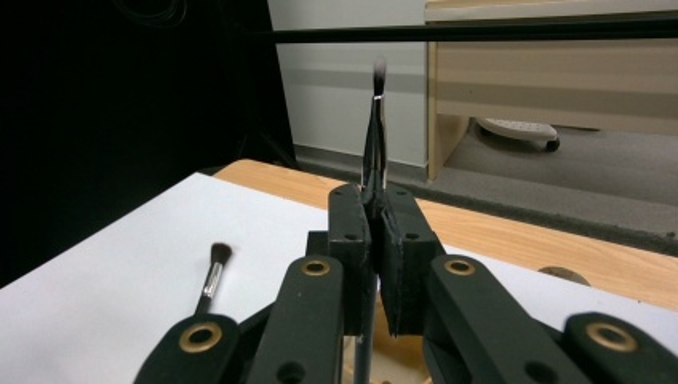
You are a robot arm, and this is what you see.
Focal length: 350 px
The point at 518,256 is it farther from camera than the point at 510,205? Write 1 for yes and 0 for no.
0
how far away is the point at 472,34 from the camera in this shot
90.3cm
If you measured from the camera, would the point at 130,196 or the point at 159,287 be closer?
the point at 159,287
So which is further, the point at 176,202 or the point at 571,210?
the point at 571,210
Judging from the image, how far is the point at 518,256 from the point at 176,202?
47.2cm
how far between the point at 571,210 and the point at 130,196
166.3cm
